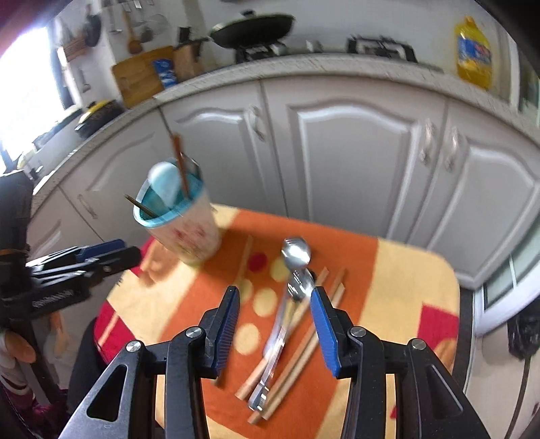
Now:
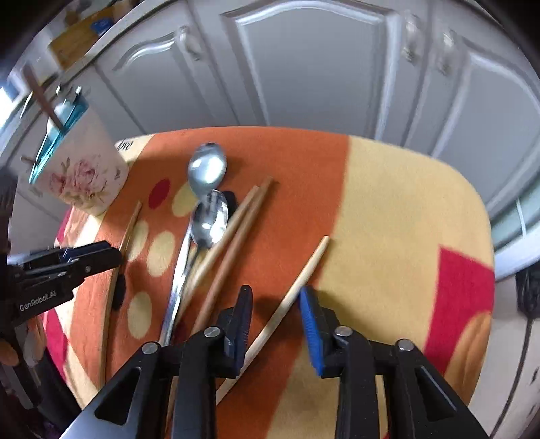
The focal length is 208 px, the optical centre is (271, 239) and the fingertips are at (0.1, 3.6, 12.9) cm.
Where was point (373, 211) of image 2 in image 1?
[387, 286]
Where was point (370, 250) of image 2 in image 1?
[385, 308]
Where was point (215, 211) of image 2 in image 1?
[306, 282]
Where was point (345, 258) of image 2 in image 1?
[371, 315]
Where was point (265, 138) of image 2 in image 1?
[330, 237]
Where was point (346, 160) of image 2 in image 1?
[375, 254]
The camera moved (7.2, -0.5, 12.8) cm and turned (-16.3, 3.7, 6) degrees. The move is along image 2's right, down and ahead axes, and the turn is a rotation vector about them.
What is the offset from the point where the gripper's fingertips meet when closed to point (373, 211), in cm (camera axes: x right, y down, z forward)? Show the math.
Same point in image 1: (387, 286)
Lens distortion: too large to triangulate
Estimated depth ≈ 13.8 cm
Right of the camera ≈ 7.4 cm
Down from the camera ≈ -2.0 cm
From the fingertips = (right, down, depth) − fingertips = (7.4, -2.0, 13.8) − (0.1, 3.6, 12.9) = (7.3, -5.6, 0.9) cm
Is that point where the fingertips would close? no
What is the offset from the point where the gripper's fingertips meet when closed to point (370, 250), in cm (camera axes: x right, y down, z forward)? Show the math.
Same point in image 1: (385, 308)
Lens distortion: too large to triangulate
Estimated depth ≈ 12.9 cm
Right of the camera ≈ 6.6 cm
Down from the camera ≈ 0.7 cm
From the fingertips = (right, down, depth) − fingertips = (6.6, 0.7, 12.9) − (0.1, 3.6, 12.9) = (6.5, -2.9, 0.0) cm
Is that point where the fingertips would close? no
